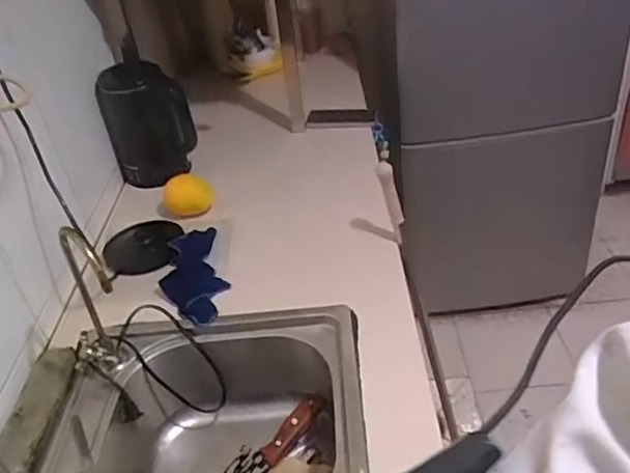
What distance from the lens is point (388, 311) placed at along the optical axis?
1512 mm

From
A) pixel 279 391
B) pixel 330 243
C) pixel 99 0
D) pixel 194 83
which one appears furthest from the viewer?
pixel 194 83

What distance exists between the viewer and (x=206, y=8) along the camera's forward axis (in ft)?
4.534

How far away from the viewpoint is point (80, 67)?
1.044 m

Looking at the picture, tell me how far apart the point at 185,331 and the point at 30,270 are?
0.236 m

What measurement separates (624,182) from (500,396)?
927mm

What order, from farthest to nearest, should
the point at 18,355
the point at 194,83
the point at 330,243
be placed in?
the point at 194,83, the point at 330,243, the point at 18,355

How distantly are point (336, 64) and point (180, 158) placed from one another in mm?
733

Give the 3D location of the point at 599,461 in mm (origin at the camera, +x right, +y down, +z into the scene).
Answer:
(130, 103, 266)

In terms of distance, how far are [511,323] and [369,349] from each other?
41.8 centimetres

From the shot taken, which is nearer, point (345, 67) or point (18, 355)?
point (18, 355)

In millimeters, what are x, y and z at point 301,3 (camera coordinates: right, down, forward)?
(-39, -647, 1617)

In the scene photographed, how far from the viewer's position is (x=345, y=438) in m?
0.676

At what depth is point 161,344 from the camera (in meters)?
0.831

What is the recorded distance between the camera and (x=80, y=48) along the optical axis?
1059 mm

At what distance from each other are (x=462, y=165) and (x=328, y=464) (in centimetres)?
100.5

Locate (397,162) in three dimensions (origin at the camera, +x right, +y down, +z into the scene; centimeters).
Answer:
(21.2, -19.1, 149.8)

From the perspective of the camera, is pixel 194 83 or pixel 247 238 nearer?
pixel 247 238

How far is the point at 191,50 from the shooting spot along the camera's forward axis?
154.8cm

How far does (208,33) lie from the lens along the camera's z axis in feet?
4.801

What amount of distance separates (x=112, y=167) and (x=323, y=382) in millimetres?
607

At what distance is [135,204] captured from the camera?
1.162 metres

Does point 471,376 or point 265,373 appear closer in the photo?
point 265,373
